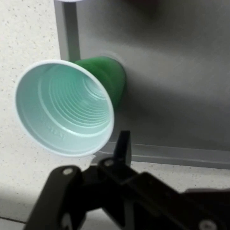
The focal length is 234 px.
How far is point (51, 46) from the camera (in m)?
0.302
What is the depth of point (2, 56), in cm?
31.6
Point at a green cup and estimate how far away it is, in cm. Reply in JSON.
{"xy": [64, 108], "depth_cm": 24.3}
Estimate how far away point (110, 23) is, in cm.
28.1
